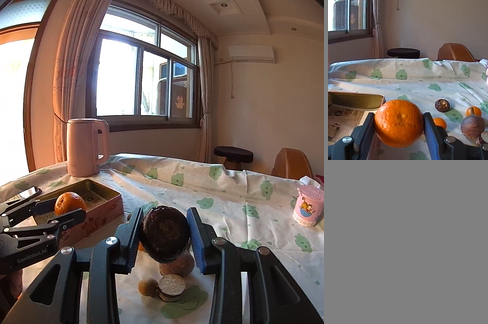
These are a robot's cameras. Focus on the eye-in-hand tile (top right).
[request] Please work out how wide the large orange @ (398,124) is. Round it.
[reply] 4 centimetres
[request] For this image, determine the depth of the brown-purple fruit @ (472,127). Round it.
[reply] 18 centimetres
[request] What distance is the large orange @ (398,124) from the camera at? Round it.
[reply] 10 centimetres
